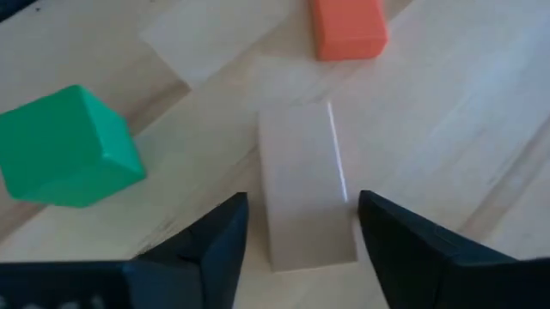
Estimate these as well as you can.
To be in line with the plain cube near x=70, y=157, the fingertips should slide 7.6 cm left.
